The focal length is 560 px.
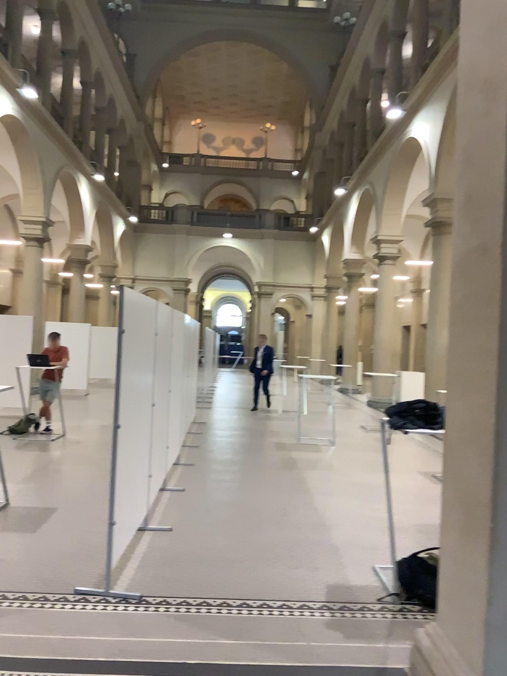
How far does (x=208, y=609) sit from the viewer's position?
3332 millimetres

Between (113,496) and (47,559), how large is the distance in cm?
84

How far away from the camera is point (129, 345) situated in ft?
12.5

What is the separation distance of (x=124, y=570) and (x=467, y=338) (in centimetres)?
278

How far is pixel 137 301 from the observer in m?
3.92

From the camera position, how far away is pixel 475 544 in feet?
7.71

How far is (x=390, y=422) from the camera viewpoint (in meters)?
3.64

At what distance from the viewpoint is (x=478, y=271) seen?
8.09 feet

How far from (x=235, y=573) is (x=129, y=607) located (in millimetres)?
811

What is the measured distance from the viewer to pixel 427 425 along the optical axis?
358 cm

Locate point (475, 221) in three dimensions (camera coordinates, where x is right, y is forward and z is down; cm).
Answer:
(99, 251, -49)

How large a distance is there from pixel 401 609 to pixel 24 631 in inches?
84.9

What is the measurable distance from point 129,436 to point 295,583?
1.51m

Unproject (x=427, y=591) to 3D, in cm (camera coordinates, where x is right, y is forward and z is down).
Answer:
(109, 350, 162)

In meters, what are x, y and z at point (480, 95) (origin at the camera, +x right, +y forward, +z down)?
(1.03, 2.55, -1.07)

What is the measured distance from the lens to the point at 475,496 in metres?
2.37

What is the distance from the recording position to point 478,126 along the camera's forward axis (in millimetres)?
2541
